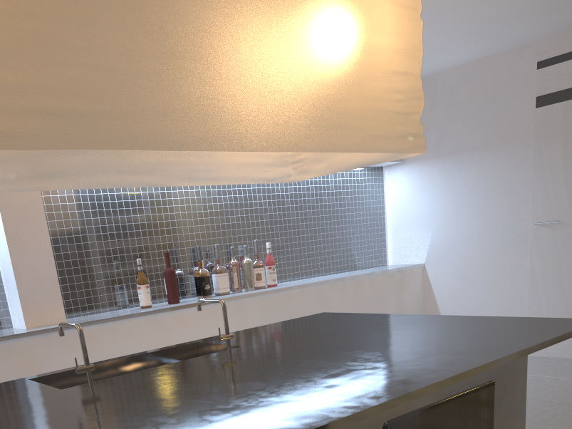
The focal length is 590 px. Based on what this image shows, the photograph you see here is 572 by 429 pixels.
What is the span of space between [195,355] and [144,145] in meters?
0.68

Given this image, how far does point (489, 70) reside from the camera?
2800 millimetres

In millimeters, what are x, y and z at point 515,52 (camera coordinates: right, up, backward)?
(896, 584, -2719)

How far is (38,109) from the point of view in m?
0.87

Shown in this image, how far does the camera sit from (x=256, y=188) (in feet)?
8.59

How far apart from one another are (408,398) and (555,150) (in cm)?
202

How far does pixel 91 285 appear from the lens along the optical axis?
207 centimetres

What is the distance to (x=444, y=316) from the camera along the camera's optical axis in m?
1.53

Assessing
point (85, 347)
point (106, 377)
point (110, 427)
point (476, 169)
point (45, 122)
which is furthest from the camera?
point (476, 169)

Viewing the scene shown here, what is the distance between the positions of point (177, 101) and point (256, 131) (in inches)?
6.3

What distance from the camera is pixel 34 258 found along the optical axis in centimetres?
183

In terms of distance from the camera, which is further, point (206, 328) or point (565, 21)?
point (565, 21)

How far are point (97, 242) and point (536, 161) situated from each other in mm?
1759

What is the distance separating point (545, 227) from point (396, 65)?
1.49m

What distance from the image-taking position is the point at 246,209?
2571 mm

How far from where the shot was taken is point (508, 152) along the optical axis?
2.72 m

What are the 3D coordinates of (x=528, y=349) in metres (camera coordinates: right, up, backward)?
(0.43, -0.23, -1.05)

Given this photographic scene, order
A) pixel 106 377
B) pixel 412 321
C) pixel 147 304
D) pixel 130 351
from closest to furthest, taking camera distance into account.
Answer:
pixel 106 377, pixel 412 321, pixel 130 351, pixel 147 304

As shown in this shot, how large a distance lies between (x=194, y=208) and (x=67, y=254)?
1.82 ft

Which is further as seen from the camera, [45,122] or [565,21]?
[565,21]

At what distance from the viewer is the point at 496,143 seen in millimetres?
2759

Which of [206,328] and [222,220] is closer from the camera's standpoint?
[206,328]

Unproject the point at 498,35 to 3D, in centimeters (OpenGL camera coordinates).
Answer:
(77, 60, -254)
